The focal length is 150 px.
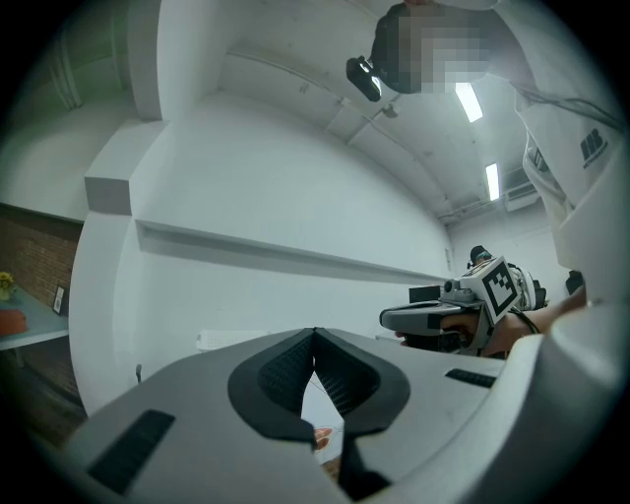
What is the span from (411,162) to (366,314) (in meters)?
2.518

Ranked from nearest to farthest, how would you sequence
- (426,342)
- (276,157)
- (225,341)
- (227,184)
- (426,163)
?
(426,342), (225,341), (227,184), (276,157), (426,163)

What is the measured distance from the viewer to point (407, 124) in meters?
1.569

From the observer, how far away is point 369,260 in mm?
1415

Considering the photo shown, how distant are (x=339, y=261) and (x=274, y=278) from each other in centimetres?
63.2

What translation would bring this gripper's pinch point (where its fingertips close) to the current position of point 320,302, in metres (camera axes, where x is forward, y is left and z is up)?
(1.117, -0.038, -0.384)

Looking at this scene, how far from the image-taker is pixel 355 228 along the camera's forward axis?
1.426 meters

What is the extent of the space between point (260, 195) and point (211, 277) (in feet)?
2.185

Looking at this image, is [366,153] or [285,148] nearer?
[285,148]

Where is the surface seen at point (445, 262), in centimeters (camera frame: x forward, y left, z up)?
(288.2, -311.4, -26.0)

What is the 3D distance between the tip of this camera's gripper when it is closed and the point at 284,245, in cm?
93.2

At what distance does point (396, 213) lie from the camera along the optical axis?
198.4 cm

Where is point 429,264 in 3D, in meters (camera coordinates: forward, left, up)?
(2.258, -2.036, -0.228)

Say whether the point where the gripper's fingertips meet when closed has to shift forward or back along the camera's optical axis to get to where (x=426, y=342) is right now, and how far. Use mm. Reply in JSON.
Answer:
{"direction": "forward", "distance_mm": 38}

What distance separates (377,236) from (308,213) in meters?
0.861

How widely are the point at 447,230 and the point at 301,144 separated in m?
4.829

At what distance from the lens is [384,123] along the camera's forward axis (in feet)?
5.356

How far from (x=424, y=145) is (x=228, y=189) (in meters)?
2.902

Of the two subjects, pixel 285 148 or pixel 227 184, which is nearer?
pixel 227 184

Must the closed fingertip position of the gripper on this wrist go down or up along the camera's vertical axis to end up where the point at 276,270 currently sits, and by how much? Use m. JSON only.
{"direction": "down", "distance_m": 0.090}

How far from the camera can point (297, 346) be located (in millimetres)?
90

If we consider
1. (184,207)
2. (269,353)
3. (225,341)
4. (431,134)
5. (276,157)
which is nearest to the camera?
(269,353)

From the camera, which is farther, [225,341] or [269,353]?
[225,341]

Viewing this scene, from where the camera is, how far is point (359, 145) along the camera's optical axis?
1.903m

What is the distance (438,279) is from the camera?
252.9cm

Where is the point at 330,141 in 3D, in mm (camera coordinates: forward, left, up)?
(1643, -194, 1413)

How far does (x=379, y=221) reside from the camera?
5.510 ft
